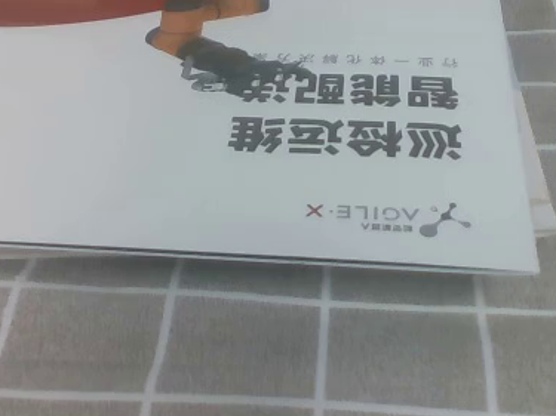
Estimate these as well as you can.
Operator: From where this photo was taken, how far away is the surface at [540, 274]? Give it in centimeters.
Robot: It's 27.5 cm away.
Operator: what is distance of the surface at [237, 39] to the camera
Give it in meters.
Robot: Approximately 0.333 m.
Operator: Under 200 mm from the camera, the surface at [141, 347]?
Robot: No
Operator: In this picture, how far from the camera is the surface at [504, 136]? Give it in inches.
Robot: Roughly 11.3 in.
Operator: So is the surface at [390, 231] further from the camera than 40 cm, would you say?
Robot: No
